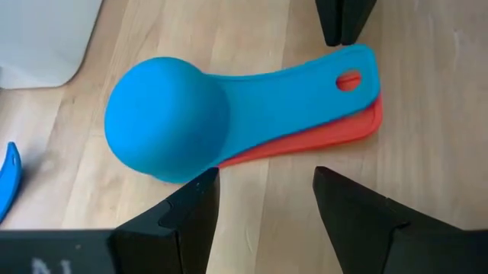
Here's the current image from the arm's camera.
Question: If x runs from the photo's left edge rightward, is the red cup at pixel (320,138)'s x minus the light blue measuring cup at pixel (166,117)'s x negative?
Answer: no

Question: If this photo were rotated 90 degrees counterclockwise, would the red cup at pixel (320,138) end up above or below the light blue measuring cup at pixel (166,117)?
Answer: above

